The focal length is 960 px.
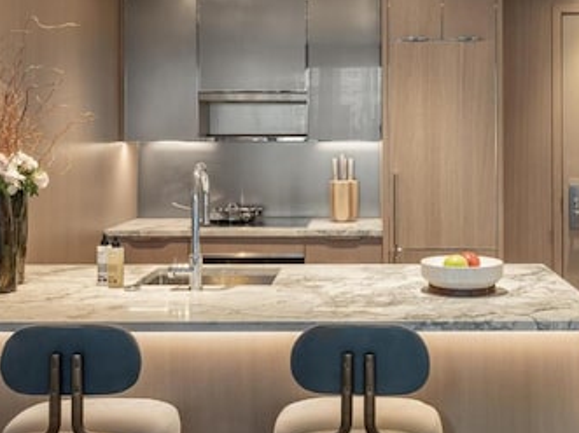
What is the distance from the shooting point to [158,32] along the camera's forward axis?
561 cm

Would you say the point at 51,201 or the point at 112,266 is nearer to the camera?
the point at 112,266

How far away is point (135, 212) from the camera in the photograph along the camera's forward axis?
6.05 metres

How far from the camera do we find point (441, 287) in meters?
3.13

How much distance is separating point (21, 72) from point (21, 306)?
1.37 m

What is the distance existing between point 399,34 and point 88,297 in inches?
104

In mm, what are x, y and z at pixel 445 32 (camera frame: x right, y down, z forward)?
(846, -1004, 5142)

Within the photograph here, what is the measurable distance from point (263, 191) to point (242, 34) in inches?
40.2

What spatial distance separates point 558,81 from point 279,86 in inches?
68.5

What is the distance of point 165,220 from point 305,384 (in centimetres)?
357

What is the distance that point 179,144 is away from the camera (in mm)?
6093

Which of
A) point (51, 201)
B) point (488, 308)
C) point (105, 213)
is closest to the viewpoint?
point (488, 308)

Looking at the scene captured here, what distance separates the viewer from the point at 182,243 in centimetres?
539

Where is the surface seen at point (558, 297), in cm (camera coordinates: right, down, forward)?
(87, 26, 303)

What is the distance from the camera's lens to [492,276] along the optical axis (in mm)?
3068

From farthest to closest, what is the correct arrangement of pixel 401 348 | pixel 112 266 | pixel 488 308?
1. pixel 112 266
2. pixel 488 308
3. pixel 401 348

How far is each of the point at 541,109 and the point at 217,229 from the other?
2.13 meters

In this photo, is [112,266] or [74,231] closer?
[112,266]

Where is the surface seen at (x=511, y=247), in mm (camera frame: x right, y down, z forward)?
(1381, 191, 5870)

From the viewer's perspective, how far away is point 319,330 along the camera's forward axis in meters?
2.41

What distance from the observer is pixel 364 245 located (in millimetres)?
5289

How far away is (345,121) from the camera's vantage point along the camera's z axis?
5.55m
